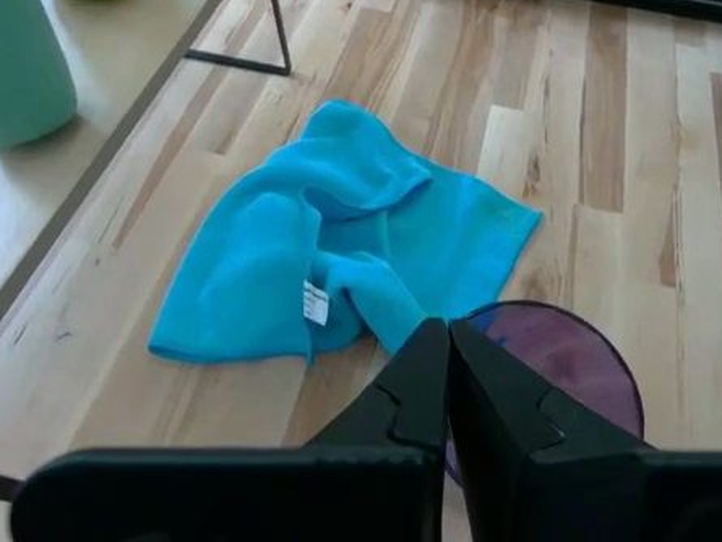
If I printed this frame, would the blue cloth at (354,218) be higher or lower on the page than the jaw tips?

higher

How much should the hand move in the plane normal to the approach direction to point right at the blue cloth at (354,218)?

left 0.052 m and down 0.060 m

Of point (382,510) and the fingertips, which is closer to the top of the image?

the fingertips

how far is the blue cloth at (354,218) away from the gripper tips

0.315 m

